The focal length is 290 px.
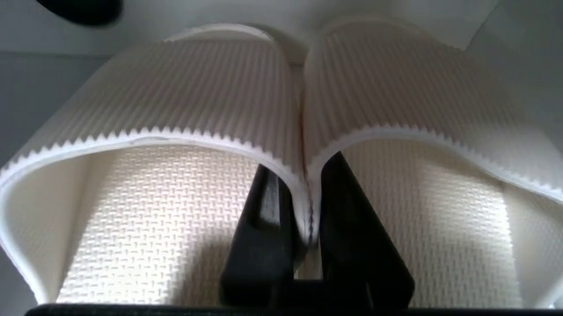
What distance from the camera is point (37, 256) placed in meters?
0.093
